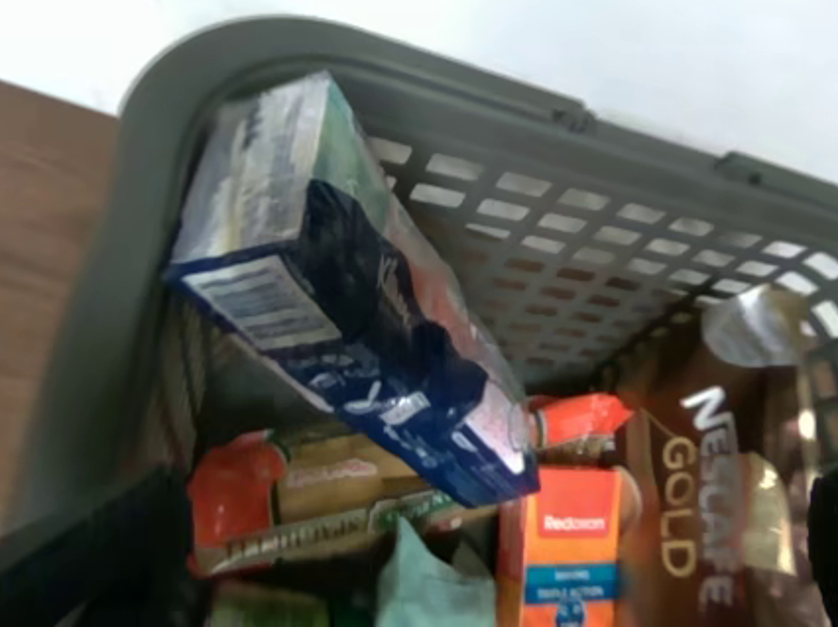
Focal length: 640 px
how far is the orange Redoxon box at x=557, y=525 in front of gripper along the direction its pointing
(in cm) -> Estimated 21.2 centimetres.
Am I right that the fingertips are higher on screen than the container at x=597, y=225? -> No.
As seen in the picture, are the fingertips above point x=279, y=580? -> Yes.
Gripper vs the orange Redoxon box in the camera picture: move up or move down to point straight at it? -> It has to go down to point at the orange Redoxon box.
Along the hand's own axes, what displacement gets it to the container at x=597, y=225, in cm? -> The TCP reaches the container at x=597, y=225 after a tool-frame translation of 5.5 centimetres right, 6.0 centimetres down and 26.0 centimetres forward.
